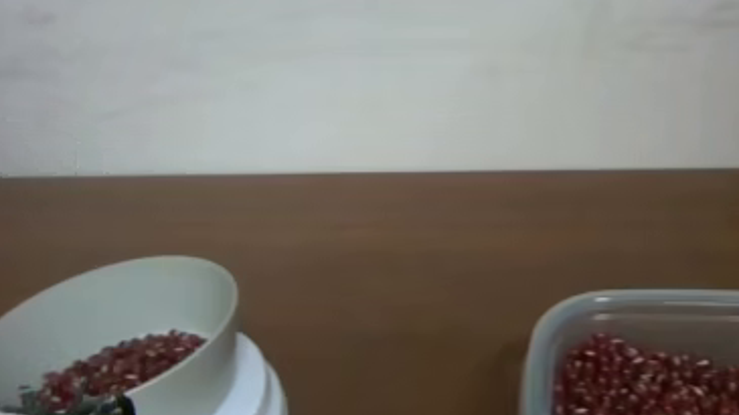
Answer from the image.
Tell me by how much the surface at (725,144) is farther from the camera than the surface at (618,413). Give it in cm.
Answer:
29.2
What's the camera's distance to the surface at (229,171) in cm?
Answer:
72.4
What depth would a depth sensor at the camera report for the surface at (347,5) in cm?
Answer:
60.6
How far away does the surface at (731,160) sit from the point where this was shot in cm?
Answer:
56.3
depth from camera for the surface at (602,35)
Give it in cm.
Answer:
55.0
